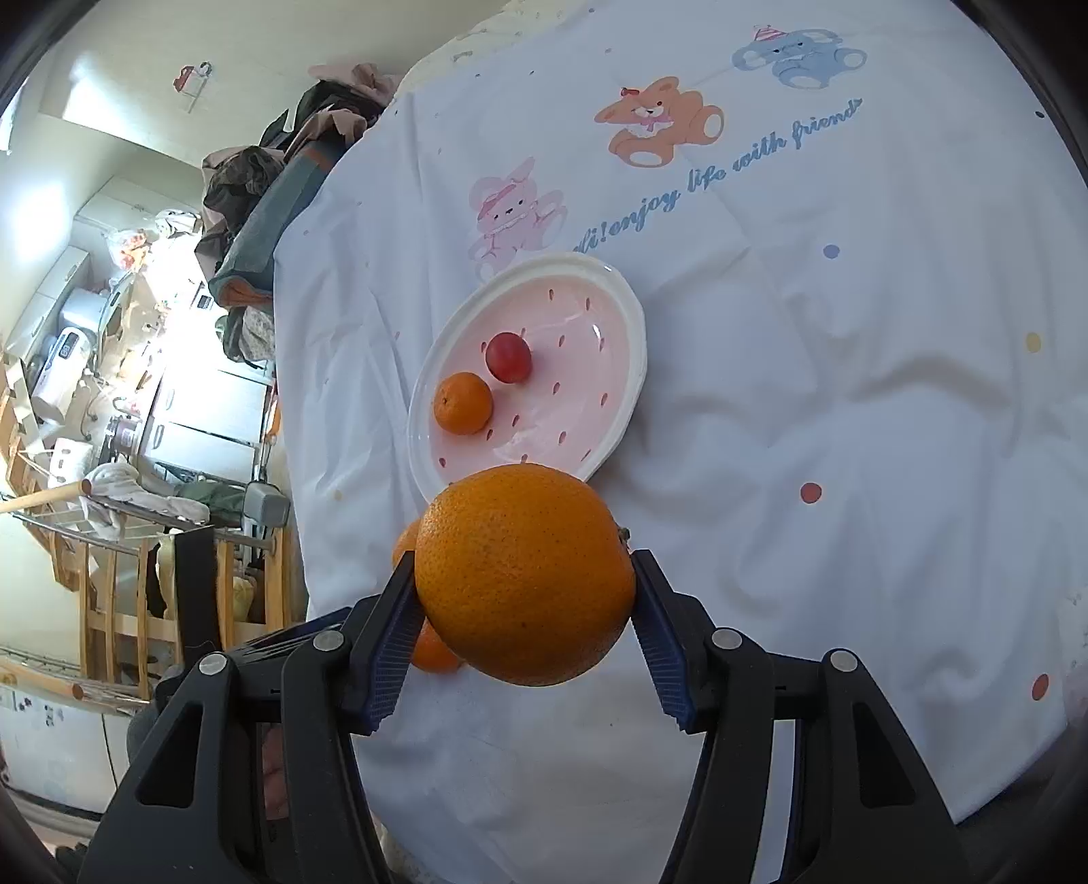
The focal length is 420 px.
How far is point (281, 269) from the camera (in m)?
0.49
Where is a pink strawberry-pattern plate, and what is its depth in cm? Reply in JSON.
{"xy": [579, 320], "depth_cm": 27.6}
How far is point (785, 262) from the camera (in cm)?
18.0
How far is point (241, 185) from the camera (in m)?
0.60
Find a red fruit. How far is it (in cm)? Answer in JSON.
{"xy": [508, 357], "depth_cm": 28.0}
